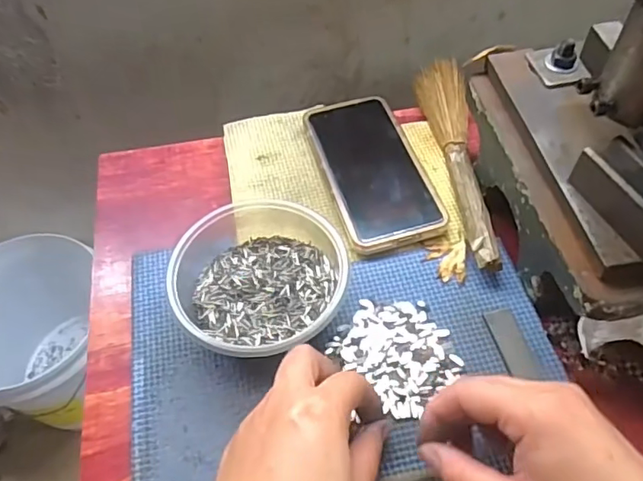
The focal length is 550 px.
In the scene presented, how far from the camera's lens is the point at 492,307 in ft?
1.241

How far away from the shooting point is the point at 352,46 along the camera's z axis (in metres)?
0.628

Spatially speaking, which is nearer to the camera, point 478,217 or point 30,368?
point 478,217

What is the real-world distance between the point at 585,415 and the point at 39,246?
94.4cm

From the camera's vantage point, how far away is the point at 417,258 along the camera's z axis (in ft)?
1.331

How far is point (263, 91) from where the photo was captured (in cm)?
69.0

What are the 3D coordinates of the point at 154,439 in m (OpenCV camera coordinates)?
(-0.103, 0.123, 0.337)

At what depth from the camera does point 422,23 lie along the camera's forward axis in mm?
611

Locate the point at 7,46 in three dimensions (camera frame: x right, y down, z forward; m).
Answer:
(-0.357, -0.221, 0.622)

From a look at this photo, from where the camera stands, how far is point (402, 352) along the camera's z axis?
0.356 meters

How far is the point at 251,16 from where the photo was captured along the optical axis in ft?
1.951

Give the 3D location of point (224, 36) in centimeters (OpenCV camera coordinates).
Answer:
(-11.0, -23.2, 61.9)

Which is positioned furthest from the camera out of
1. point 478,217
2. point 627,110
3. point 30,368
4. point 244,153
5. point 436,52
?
point 30,368

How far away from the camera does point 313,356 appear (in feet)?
1.025

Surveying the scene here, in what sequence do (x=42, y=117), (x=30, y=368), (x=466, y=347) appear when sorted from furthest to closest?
(x=30, y=368) → (x=42, y=117) → (x=466, y=347)

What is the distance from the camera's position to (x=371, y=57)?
2.105 feet

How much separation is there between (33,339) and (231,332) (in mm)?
789

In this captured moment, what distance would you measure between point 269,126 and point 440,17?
254 mm

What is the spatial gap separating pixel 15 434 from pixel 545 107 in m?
1.041

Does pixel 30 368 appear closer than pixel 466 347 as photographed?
No

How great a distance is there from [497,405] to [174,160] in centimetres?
34.9

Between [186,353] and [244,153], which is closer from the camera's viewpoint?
[186,353]

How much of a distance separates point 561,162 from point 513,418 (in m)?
0.179
